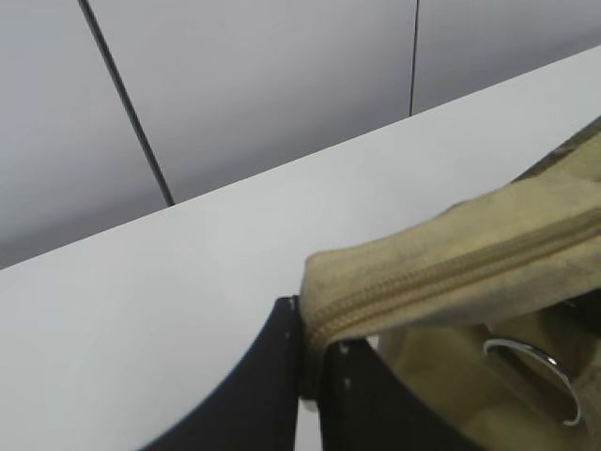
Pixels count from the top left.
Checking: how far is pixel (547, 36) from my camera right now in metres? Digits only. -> 0.651
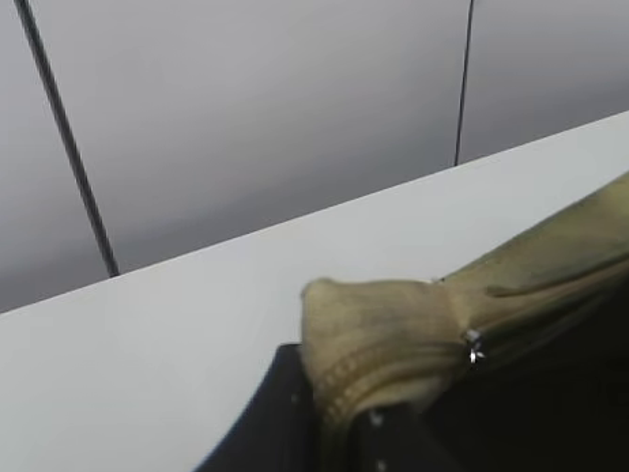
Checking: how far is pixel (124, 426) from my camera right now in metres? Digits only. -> 0.390
